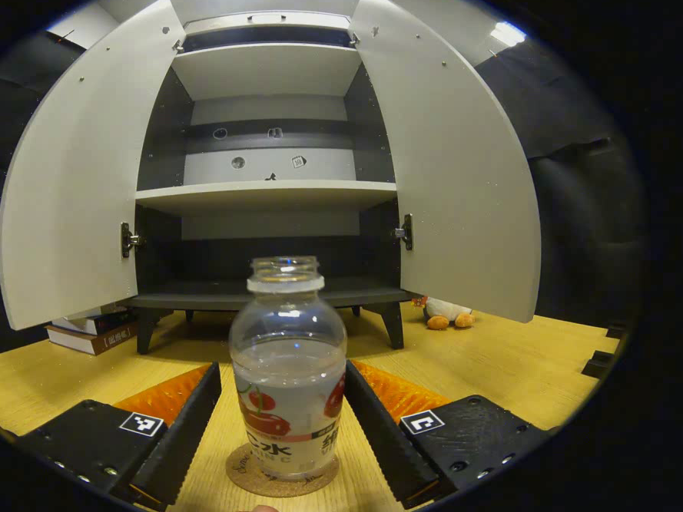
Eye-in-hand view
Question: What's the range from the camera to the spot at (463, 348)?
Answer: About 410 millimeters from the camera.

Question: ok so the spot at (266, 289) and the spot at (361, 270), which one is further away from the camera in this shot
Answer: That would be the spot at (361, 270).

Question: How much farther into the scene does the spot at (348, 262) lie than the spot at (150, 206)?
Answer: 305 millimeters, approximately.

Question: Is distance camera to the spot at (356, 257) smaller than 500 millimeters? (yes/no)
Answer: No.

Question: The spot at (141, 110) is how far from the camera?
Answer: 241 millimeters from the camera.

